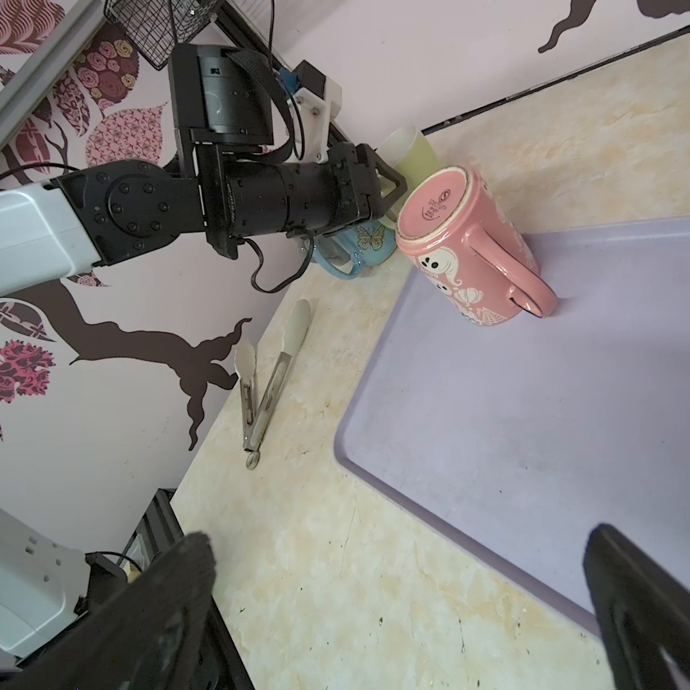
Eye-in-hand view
will need to grip the pink mug, how wide is it
=> 8 centimeters
What does the pink mug measure lengthwise?
=> 14 centimeters
What's the z-distance of the pink mug from the camera?
=> 31 centimeters
